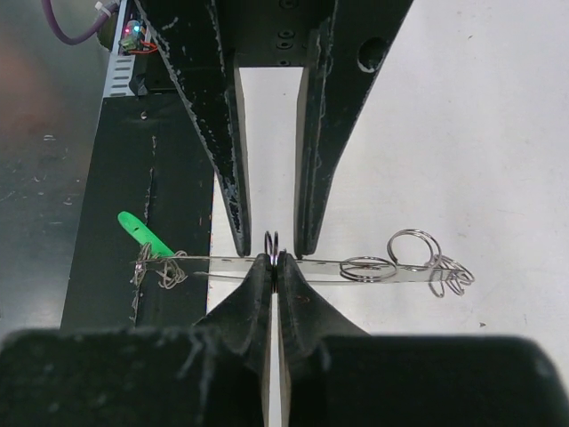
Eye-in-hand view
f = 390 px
(1) Camera-to-point at [136, 308] range, in cm? No need to be exact. Leave out the unit.
Solution: 33
(2) Tell me the depth offset from the point at [465, 302] to the point at [140, 175]. (in cm) No need to be exact. Leave out the unit.
Solution: 5
(3) Is the point at [324, 193] further away from the camera than the point at [125, 140]? Answer yes or no.
Solution: No
(4) Where along the depth axis is the point at [390, 112], counting from the camera, in cm? No need to be exact. Leave out the unit.
Solution: 39
(5) i need the depth for the point at [7, 299]
(in cm) No need to be exact. Leave out the unit.
Solution: 34
(6) Quick check: how far is the point at [465, 302] from the point at [140, 175], in cm? No need to be exact. Leave out the unit.
Solution: 32
